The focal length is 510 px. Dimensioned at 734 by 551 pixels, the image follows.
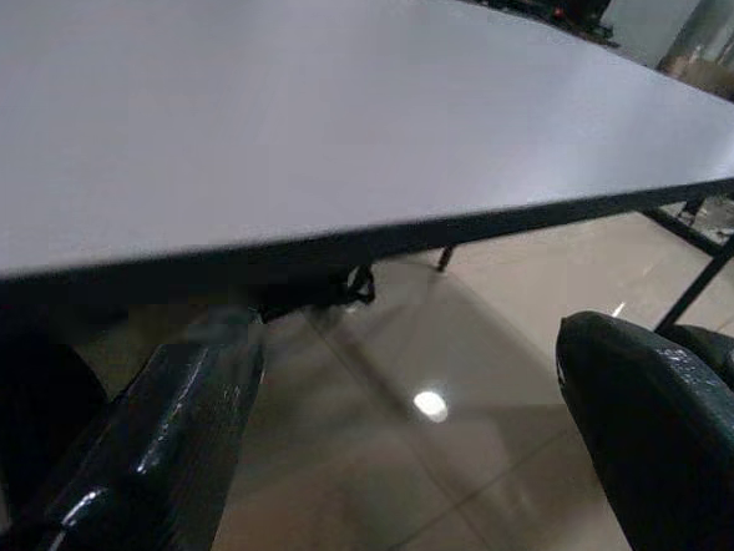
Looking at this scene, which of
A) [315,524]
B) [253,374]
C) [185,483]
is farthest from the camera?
[315,524]

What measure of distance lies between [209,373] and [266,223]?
114 millimetres

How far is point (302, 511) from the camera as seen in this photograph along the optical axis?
80.3 centimetres

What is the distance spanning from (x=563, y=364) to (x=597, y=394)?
1.2 centimetres

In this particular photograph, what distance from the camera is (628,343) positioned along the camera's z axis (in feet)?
0.261

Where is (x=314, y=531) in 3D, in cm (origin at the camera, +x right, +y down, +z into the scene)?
(-8.3, 40.7, 78.6)

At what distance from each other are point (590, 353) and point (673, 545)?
0.031 metres

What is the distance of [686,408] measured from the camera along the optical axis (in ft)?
0.215

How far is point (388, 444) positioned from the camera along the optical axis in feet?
3.084

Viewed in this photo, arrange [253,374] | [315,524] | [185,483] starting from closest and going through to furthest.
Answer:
[185,483] < [253,374] < [315,524]

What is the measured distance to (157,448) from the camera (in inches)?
2.32

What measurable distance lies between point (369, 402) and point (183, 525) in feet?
3.198

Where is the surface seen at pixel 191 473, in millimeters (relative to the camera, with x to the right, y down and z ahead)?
(-23, 26, 64)

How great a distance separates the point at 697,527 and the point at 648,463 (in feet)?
0.033

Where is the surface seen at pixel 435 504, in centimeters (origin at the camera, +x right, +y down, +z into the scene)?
(12.1, 40.2, 86.9)

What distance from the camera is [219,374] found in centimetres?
7.5

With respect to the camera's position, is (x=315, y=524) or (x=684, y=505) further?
(x=315, y=524)

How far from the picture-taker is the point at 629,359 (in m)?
0.077

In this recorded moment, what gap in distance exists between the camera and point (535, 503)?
0.925 metres

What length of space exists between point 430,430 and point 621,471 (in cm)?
96.0

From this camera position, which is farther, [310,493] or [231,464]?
[310,493]

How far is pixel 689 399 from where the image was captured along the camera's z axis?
66 mm
